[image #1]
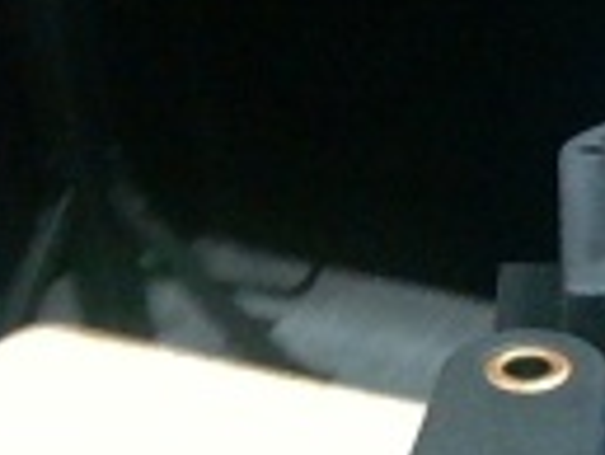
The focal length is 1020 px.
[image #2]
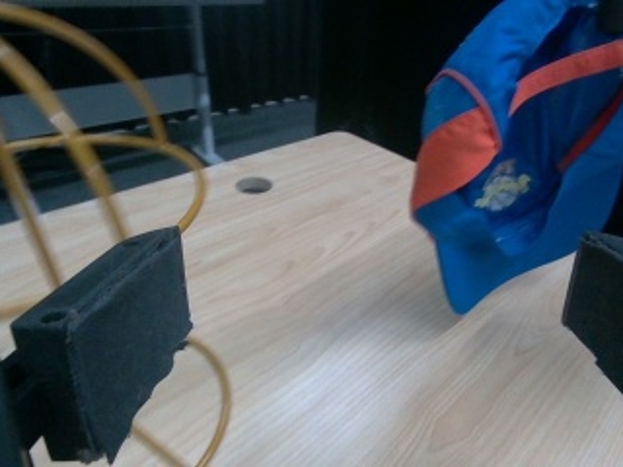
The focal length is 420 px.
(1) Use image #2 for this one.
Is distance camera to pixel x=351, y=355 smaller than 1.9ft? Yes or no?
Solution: Yes.
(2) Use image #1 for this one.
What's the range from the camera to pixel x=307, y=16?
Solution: The distance between the camera and pixel x=307, y=16 comes out to 5ft.
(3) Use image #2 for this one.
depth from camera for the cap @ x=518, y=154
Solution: The z-distance from the camera to the cap @ x=518, y=154 is 1ft.
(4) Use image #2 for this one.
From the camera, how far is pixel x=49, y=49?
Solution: Seen from the camera, pixel x=49, y=49 lies at a depth of 5ft.
